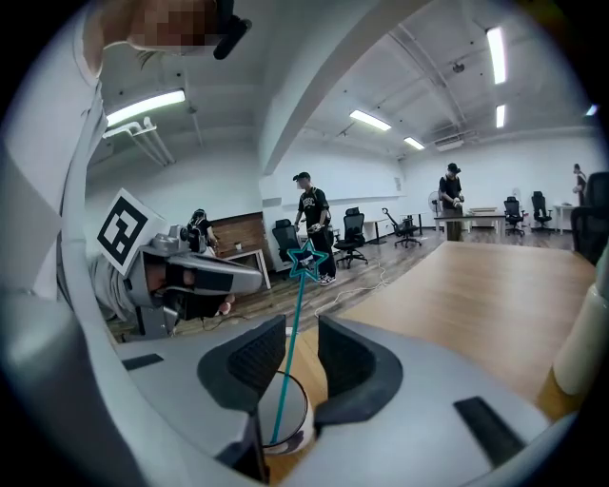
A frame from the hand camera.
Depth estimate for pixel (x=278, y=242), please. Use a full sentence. Seen from the camera, pixel (x=278, y=242) lies at a depth of 109.0 inches.
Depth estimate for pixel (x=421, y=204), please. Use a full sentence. Seen from the camera, pixel (x=421, y=204) lies at a depth of 166.9 inches.
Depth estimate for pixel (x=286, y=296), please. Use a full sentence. Seen from the camera, pixel (x=286, y=296) lies at a depth of 79.1 inches.
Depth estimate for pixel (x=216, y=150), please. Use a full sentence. Seen from the camera, pixel (x=216, y=150) lies at a depth of 91.1 inches.
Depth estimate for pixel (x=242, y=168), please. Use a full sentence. Seen from the camera, pixel (x=242, y=168) lies at a depth of 100.8 inches.
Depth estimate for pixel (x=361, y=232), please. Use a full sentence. Seen from the camera, pixel (x=361, y=232) lies at a depth of 106.2 inches.
